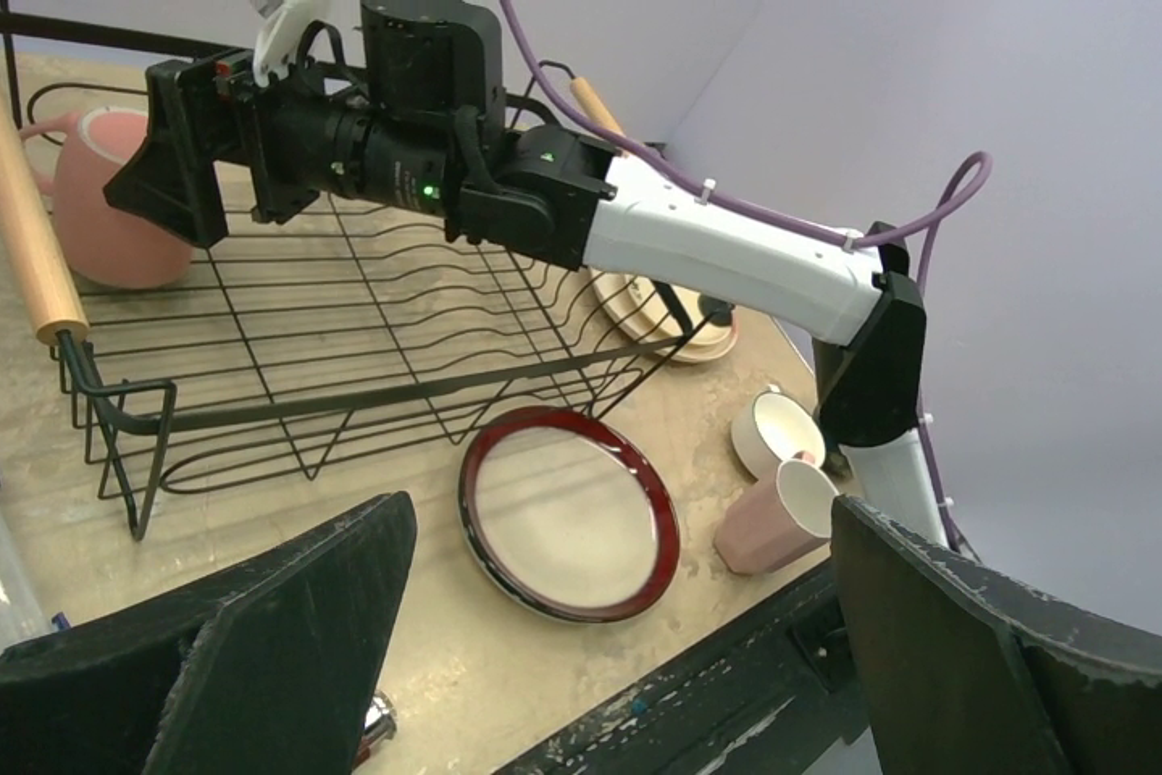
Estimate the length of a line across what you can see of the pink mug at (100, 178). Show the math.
True size ≈ 12.5 cm
Edge pixels: (78, 112), (138, 288)
Apparent size = √((138 - 78)² + (288 - 112)²) = 186 px
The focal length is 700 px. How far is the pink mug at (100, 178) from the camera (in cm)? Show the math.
Distance = focal length · true size / apparent size = 700 · 12.5 / 186 = 47.0 cm
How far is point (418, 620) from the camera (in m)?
0.49
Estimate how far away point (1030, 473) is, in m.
0.87
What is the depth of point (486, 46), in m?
0.35
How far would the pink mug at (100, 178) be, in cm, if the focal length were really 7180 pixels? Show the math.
Distance = focal length · true size / apparent size = 7180 · 12.5 / 186 = 482.5 cm
